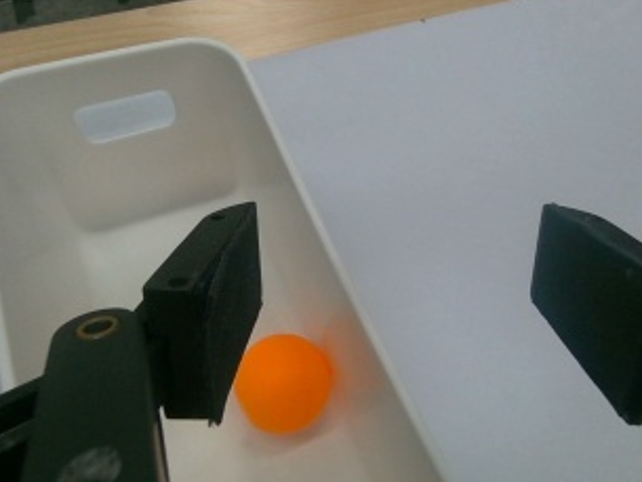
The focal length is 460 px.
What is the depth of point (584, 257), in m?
0.088
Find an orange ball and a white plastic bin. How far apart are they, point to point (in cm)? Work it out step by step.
Orange ball: at (285, 384), depth ≈ 19.8 cm
White plastic bin: at (32, 198), depth ≈ 20.3 cm
Gap across the image ≈ 14.0 cm
Depth gap = 20.3 - 19.8 = 0.5 cm
Straight-line distance = sqrt(gap across the image^2 + depth gap^2) = sqrt(14.0^2 + 0.5^2) = 14.0 cm
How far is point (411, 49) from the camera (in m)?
0.349
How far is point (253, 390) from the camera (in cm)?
19.7
